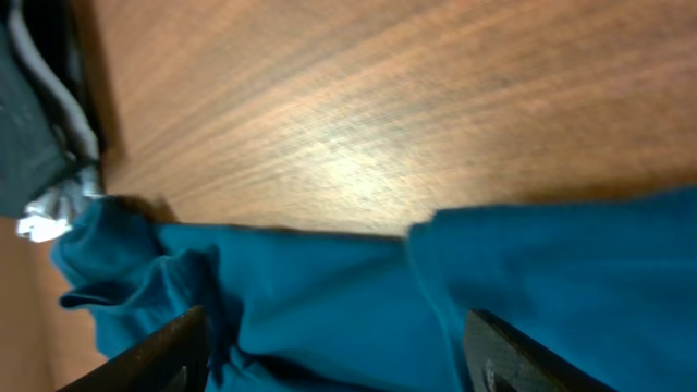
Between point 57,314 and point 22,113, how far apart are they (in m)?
0.437

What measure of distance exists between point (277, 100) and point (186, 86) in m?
0.104

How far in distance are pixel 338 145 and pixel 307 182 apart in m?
0.031

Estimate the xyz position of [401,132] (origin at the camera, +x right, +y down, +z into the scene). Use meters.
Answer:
(0.026, -0.029, 0.163)

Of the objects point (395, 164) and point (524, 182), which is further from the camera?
point (395, 164)

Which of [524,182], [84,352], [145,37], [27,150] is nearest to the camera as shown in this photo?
[524,182]

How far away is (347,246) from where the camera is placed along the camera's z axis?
0.605 ft

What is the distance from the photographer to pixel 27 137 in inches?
14.13

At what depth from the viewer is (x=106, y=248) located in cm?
29.2

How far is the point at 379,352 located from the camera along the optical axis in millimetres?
174

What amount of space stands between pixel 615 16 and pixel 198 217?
0.275 m

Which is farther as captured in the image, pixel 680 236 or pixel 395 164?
pixel 395 164

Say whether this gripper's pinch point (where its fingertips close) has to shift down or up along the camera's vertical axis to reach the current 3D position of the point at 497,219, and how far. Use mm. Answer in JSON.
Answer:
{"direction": "up", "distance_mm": 26}

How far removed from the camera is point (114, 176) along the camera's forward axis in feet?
1.240

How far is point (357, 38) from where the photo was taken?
0.562ft

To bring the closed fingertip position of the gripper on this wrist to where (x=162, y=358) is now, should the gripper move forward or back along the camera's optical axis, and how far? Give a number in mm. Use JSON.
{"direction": "back", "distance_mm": 26}

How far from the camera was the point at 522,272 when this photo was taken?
132mm

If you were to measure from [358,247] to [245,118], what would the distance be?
11.7 centimetres

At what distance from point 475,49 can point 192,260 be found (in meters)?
0.225

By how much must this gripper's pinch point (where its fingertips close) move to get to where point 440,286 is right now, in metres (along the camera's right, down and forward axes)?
(0.041, 0.004, 0.056)

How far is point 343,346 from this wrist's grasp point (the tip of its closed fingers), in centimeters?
10.1

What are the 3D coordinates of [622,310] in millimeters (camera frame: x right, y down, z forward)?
(92, 39, 116)

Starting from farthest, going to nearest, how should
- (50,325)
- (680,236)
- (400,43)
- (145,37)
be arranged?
(50,325), (145,37), (400,43), (680,236)

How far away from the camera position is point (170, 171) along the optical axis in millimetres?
300

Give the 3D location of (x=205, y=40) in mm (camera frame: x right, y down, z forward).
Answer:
(-99, -109, 249)

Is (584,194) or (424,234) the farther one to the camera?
(424,234)

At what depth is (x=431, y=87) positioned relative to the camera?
152 millimetres
